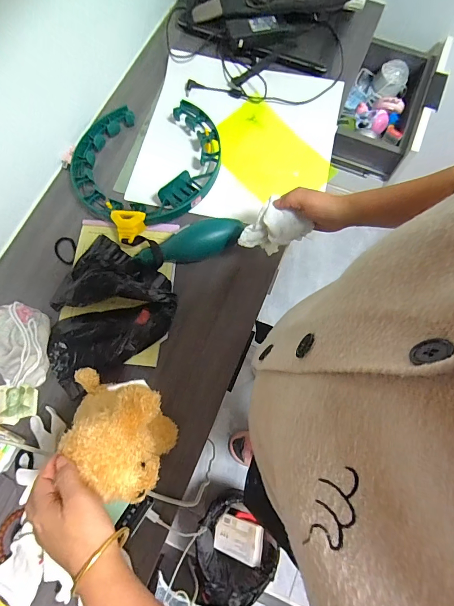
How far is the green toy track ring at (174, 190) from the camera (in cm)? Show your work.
Endpoints: (69, 164), (221, 164)
Physical span ≈ 31.4 cm
Span in pixels = 221 - 69 = 152 px
Focal length ≈ 340 px
Distance = focal length * physical span / span in pixels = 340 * 31.4 / 152 = 70.2 cm
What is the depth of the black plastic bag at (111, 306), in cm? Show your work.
Endpoints: (158, 269), (58, 383)
Physical span ≈ 26.6 cm
Span in pixels = sqrt((158 - 58)^2 + (383 - 269)^2) = 152 px
Distance = focal length * physical span / span in pixels = 340 * 26.6 / 152 = 59.5 cm
